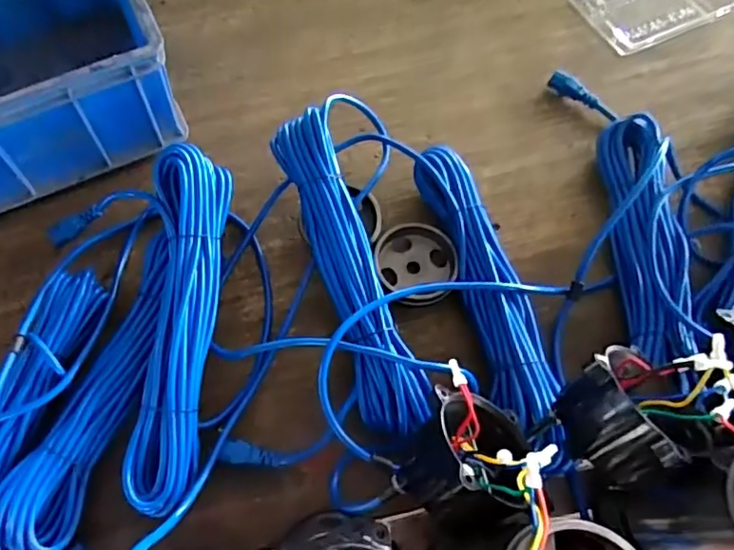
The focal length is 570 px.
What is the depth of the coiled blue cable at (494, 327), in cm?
57.1
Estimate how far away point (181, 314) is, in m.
0.53
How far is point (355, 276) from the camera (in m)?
0.54
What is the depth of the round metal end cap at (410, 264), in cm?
60.4
